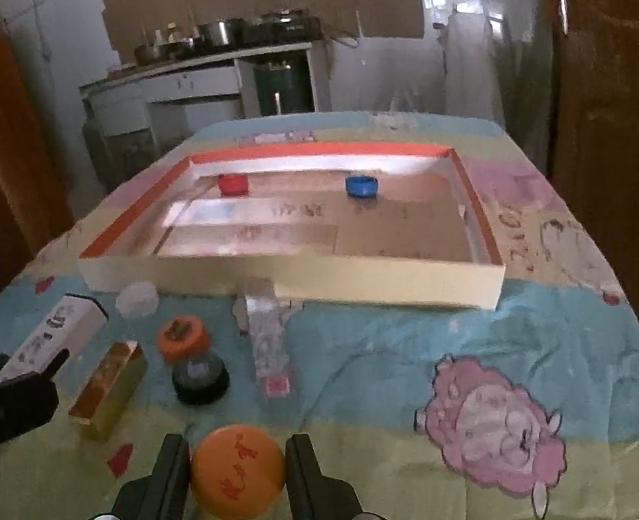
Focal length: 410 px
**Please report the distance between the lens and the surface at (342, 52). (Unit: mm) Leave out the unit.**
1948

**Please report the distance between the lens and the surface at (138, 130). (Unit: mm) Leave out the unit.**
1883

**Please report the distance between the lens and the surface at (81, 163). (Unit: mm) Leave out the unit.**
2514

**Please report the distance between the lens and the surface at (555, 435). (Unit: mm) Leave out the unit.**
164

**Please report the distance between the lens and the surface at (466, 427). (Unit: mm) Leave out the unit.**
173

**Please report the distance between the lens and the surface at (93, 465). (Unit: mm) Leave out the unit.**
159

